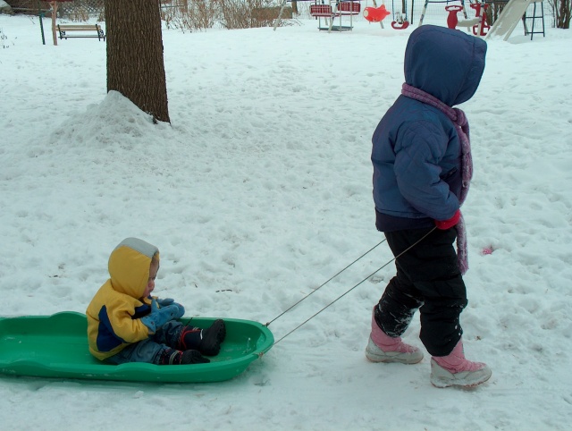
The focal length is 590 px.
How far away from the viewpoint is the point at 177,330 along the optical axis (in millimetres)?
3305

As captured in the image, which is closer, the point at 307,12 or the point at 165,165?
the point at 165,165

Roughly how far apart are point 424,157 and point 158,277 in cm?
229

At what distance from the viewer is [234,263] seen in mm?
4250

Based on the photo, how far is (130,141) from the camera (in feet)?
20.1

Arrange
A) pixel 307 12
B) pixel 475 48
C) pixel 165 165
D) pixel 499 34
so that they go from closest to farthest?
pixel 475 48
pixel 165 165
pixel 499 34
pixel 307 12

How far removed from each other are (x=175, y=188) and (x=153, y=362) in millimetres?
2571

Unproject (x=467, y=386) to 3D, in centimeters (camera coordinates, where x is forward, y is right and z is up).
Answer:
(281, 87, -82)

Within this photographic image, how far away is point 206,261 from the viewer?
4250 mm

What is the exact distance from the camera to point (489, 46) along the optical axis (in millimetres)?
11352

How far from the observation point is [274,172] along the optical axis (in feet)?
18.8

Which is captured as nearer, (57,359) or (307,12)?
(57,359)

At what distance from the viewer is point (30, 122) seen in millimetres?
7211

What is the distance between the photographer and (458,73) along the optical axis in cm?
249

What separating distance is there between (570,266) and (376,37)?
412 inches

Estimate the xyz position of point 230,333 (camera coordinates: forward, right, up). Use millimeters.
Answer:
(3438, -325, -684)

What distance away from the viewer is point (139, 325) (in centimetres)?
307

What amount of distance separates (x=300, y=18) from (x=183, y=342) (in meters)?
19.3

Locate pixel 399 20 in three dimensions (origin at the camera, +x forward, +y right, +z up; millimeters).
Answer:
(16719, 3226, 5529)

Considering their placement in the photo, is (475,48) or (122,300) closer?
(475,48)

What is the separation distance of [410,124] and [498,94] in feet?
19.0

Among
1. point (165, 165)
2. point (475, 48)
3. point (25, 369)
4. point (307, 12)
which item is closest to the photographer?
point (475, 48)

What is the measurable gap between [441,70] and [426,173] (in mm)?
444
